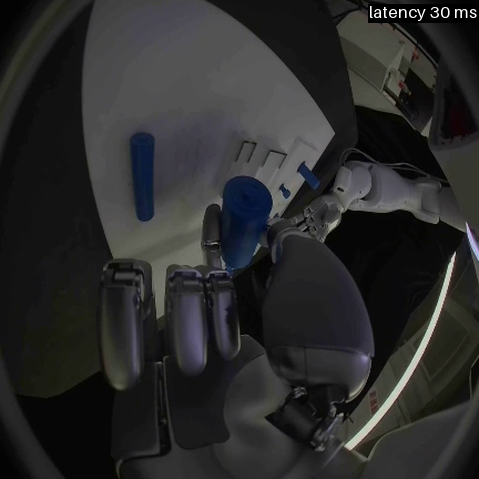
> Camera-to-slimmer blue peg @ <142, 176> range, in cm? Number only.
7.9
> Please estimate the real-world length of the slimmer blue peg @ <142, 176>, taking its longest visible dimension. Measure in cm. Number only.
5.3
